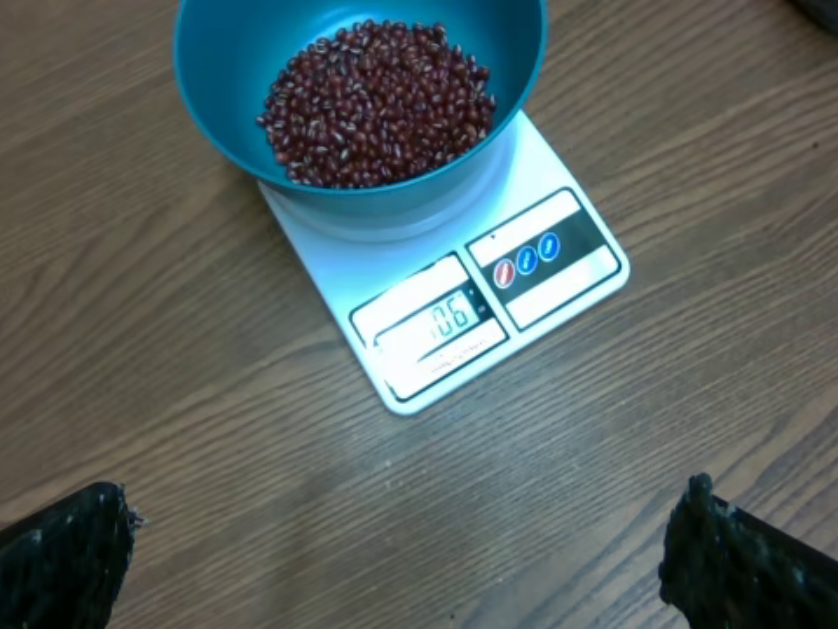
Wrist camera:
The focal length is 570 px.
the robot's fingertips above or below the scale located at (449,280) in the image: below
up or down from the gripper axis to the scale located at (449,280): down
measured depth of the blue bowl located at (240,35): 29 centimeters
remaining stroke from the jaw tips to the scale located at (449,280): 21 centimeters
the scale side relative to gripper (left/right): right
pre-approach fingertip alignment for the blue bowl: left by 9 centimeters / up by 7 centimeters
